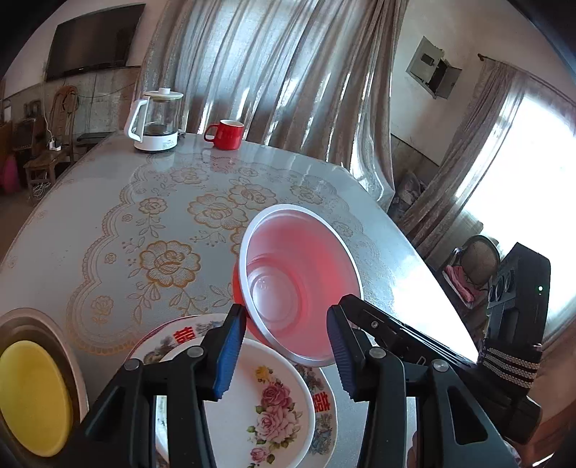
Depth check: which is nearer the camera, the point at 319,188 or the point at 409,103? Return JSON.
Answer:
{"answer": "point at 319,188"}
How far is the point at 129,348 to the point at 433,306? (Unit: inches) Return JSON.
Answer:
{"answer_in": 22.9}
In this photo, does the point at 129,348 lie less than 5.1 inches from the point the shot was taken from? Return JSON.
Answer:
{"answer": false}
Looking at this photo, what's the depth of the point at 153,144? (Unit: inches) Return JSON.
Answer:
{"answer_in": 18.1}
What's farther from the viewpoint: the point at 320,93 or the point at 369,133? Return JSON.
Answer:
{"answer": "point at 369,133"}
